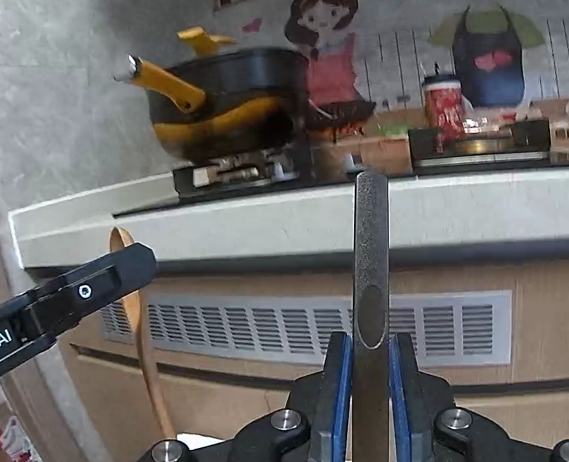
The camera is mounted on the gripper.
Comparing the surface at 306,318 and the surface at 478,340, the more distant object is the surface at 306,318.
The surface at 548,418 is at a depth of 31.2 centimetres.
Of the surface at 452,382 and the surface at 448,21, the camera is farther from the surface at 448,21.
Comparing how far the surface at 41,181 and the surface at 119,32 are from the camera, the farther is the surface at 119,32.
The distance separating the surface at 478,340 and the surface at 452,382 is roughly 5.7 centimetres.
Going straight from the surface at 41,181 to the surface at 448,21 covers 95.1 centimetres.
Taking depth into account, the surface at 306,318 and the surface at 548,418 are 29.2 centimetres apart.
